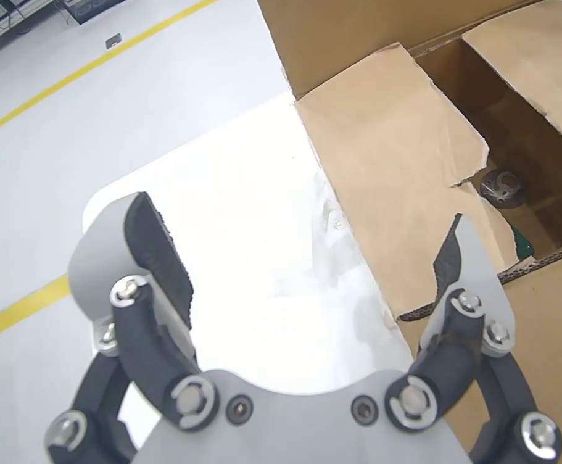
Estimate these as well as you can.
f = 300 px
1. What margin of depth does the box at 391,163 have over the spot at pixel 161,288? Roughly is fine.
6 inches
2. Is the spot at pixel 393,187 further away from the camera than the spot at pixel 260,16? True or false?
False
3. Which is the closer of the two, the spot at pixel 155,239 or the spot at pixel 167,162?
The spot at pixel 155,239
